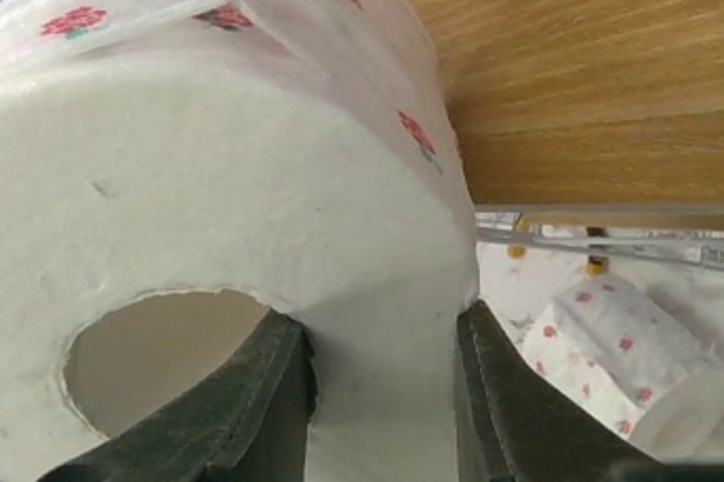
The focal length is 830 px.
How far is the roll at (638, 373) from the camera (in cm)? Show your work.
Real size ≈ 15.1 cm
Opposite edges: (551, 300), (710, 432)
Apparent size = √((710 - 551)² + (432 - 300)²) = 207 px
Distance from the camera = focal length · real size / apparent size = 830 · 15.1 / 207 = 60.5 cm
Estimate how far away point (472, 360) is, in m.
0.110
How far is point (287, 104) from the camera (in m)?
0.109
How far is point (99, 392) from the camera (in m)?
0.137
